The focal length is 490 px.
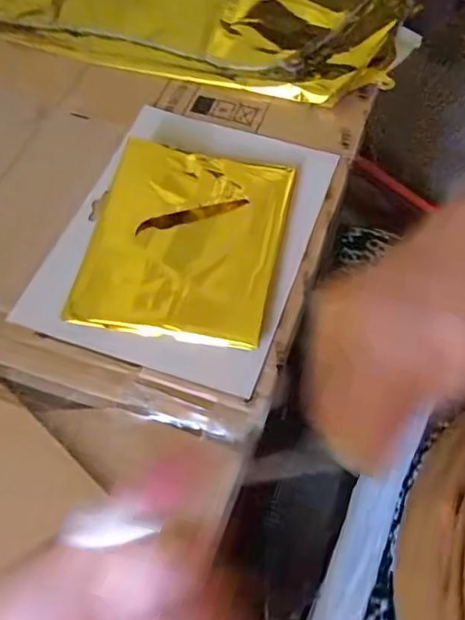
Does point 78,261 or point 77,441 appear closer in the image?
point 77,441

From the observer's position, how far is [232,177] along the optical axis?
353 millimetres

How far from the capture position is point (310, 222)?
341 millimetres

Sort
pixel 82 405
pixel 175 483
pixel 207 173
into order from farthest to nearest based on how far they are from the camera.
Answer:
pixel 207 173, pixel 82 405, pixel 175 483

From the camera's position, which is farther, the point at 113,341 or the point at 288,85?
the point at 288,85

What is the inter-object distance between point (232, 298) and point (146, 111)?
0.606ft

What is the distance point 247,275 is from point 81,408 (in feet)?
0.412

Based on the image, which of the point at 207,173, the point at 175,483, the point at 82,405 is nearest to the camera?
the point at 175,483

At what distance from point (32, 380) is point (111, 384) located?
49 mm

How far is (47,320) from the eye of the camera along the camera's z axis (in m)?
0.344

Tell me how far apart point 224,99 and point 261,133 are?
49 mm

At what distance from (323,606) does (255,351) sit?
0.879ft

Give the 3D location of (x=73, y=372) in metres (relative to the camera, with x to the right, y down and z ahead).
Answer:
(-0.093, 0.035, 0.330)

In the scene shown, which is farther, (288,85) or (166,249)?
(288,85)

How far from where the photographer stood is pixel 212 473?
11.38 inches

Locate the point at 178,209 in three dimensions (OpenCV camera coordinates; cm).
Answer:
(-3.5, -7.1, 34.4)

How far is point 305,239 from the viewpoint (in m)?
0.336

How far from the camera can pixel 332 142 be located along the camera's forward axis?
367 millimetres

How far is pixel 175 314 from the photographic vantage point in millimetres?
323

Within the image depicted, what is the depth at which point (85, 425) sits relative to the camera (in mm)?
317

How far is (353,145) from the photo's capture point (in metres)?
0.365

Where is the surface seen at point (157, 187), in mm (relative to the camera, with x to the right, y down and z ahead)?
(-50, -88, 352)

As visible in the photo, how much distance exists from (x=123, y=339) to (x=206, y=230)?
0.087 metres
